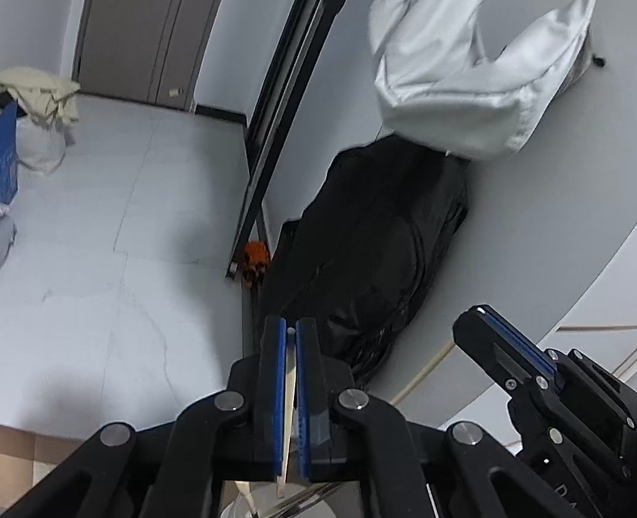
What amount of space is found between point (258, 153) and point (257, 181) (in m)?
0.97

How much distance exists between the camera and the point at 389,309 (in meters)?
0.45

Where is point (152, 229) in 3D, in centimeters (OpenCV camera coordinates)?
(-59.6, -10.3, 121.3)

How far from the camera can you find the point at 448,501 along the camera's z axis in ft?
0.19

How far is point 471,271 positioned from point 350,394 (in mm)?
433

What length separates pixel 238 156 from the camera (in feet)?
6.23

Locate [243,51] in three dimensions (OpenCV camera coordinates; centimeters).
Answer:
(-44.9, -129.5, 197.1)

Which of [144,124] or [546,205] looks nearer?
[546,205]

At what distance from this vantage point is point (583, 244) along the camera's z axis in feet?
1.02

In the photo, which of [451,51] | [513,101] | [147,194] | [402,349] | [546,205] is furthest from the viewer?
[147,194]

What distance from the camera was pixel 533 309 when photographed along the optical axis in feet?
1.19

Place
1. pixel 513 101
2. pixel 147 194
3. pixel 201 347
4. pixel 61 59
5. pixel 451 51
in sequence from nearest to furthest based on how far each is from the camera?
pixel 513 101, pixel 451 51, pixel 201 347, pixel 147 194, pixel 61 59

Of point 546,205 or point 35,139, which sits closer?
point 546,205

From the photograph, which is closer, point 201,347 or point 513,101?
point 513,101

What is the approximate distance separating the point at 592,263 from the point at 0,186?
1.45 m

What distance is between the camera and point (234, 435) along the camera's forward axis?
70 mm

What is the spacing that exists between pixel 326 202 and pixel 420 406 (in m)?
0.34

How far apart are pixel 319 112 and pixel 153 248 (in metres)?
0.70

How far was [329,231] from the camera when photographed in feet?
1.72

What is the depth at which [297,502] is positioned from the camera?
0.22 metres

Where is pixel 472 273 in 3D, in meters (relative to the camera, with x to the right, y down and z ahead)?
(0.208, 0.021, 0.460)

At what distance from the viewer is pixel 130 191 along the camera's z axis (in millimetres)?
1319

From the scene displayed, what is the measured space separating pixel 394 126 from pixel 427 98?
59mm
